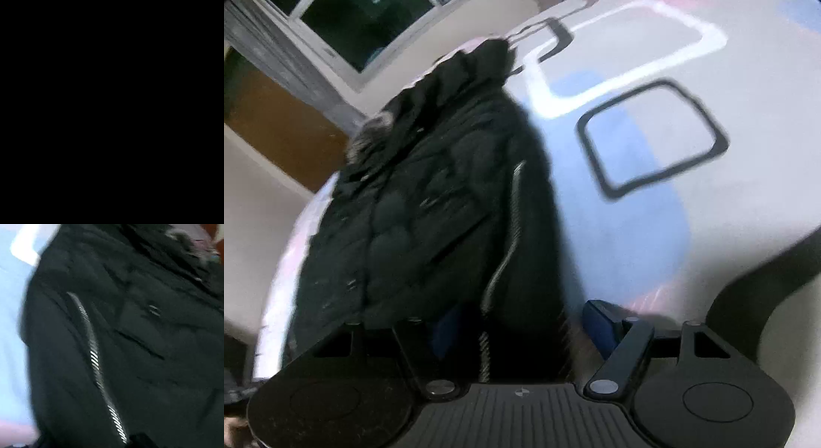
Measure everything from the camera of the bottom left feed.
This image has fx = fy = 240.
Q1. Can you tell how far the spot at pixel column 19, row 233 is from the camera, in meters? A rough figure will do.
A1. About 0.29 metres

Q2. what is distance of the large black padded jacket at column 135, row 342 to the camera
Answer in meters. A rough figure will do.
A2. About 0.24 metres

Q3. How far would I have to move to get from the spot at pixel column 45, row 228 to the large black padded jacket at column 135, row 342 in a straight line, in meters? A rough figure will do.
A3. About 0.23 metres

Q4. depth of the spot at pixel column 138, row 367
Answer in meters. A rough figure will do.
A4. About 0.22 metres

Q5. Depth reading at the spot at pixel column 3, row 380, in meters? A rough figure will do.
A5. About 0.15 metres

Q6. What distance is there between the spot at pixel column 13, row 439 and the spot at pixel column 7, row 342, in meters? A rough figure will do.
A6. About 0.08 metres

Q7. delta depth the spot at pixel column 7, row 342 vs the spot at pixel column 13, row 439, in meters? A rough figure will do.
A7. About 0.04 metres

Q8. Tell me the distance from the viewpoint to the spot at pixel column 215, row 231. Answer in meters. A rough figure will do.
A8. About 1.81 metres

